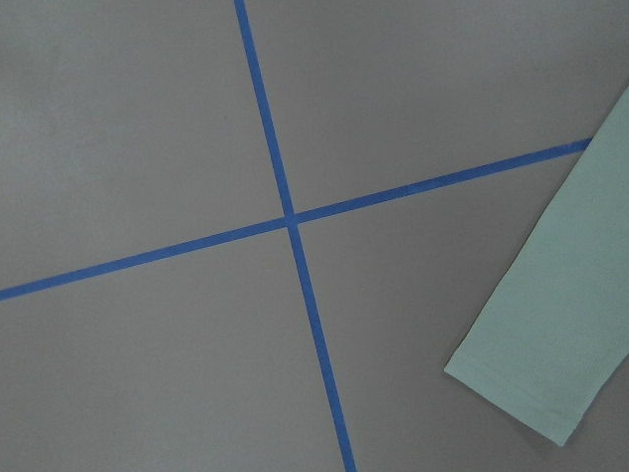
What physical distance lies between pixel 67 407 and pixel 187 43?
0.376 metres

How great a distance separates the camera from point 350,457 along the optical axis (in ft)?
1.386

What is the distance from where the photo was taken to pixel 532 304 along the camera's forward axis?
1.374 ft

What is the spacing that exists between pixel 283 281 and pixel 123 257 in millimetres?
158

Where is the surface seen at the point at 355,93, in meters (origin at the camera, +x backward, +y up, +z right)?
(-0.446, 0.137, 0.040)

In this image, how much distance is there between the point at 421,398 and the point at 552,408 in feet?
0.377

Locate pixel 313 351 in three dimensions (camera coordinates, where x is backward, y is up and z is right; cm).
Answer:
(-43.2, -10.7, -0.1)

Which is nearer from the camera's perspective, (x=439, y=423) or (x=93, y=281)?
(x=439, y=423)

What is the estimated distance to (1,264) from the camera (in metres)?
0.461

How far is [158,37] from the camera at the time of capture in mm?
465

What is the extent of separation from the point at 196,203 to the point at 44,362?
21.6 cm

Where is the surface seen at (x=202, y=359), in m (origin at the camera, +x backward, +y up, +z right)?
(-0.439, -0.118, -0.106)

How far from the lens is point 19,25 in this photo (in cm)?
47.7

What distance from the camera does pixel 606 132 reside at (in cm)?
42.5

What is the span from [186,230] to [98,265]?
95 millimetres

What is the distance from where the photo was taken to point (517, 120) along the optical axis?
43.3cm

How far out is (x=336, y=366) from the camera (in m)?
0.429

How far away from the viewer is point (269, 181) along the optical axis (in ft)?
1.463

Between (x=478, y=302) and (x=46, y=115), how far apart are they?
1.515 feet

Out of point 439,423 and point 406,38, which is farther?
point 406,38

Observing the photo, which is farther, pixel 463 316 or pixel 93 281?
pixel 93 281
